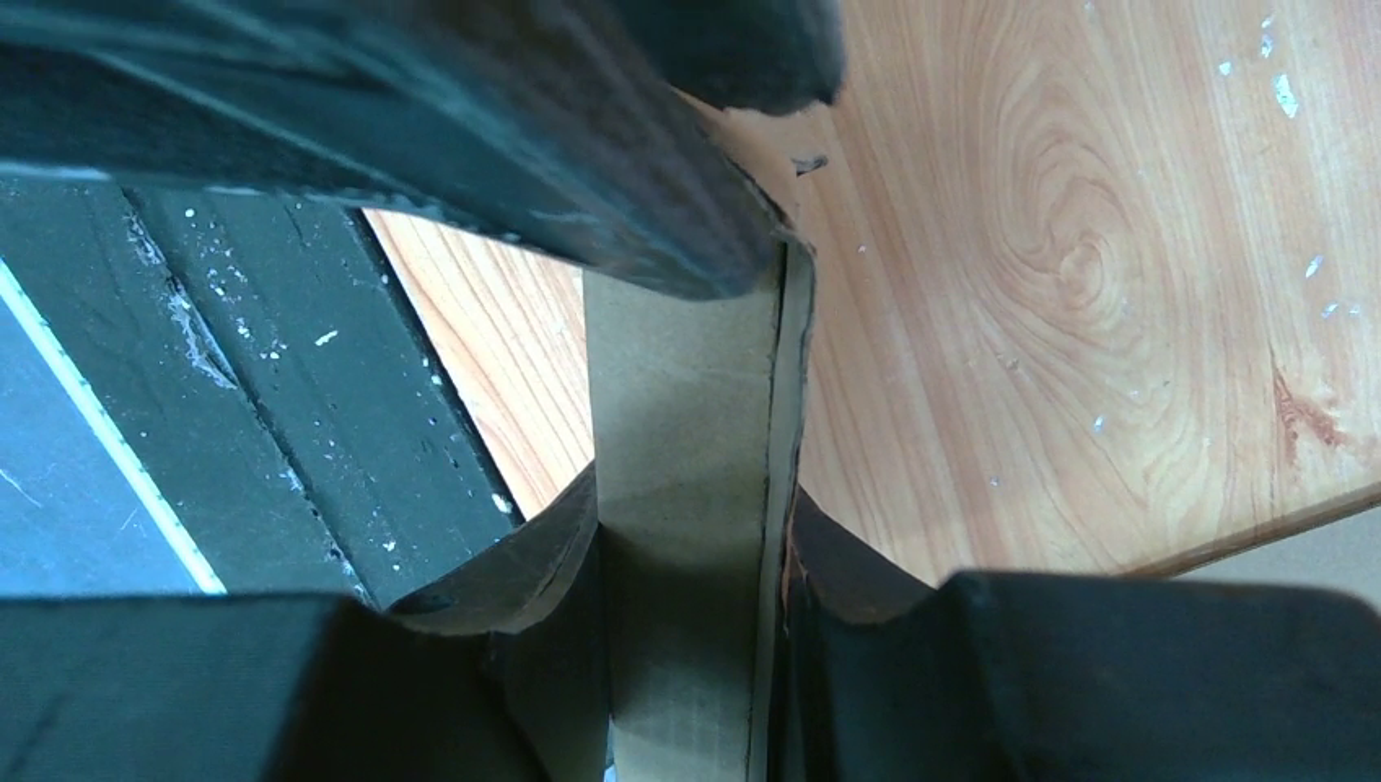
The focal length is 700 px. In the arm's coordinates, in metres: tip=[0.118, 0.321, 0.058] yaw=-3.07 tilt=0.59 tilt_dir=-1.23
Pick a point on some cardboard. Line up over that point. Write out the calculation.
Cardboard: pixel (697, 362)
Spot straight below the gripper: (692, 403)
Gap right in the picture ≈ 0.018 m
Gap up in the picture ≈ 0.040 m
Picture right, in the arm's axes = (cos(yaw), sin(yaw)) = (cos(-3.07), sin(-3.07)) = (-0.997, -0.072)
Picture up, in the arm's axes = (-sin(yaw), cos(yaw)) = (0.072, -0.997)
Move = gap right · picture right + gap up · picture up = 0.018 · (-0.997, -0.072) + 0.040 · (0.072, -0.997) = (-0.015, -0.041) m
Target = tip + move = (0.118, 0.321) + (-0.015, -0.041) = (0.103, 0.280) m
Distance to move = √((-0.015)² + (-0.041)²) = 0.044 m
Lined up to begin with (within 0.02 m)? 0.044 ≥ 0.02, so no
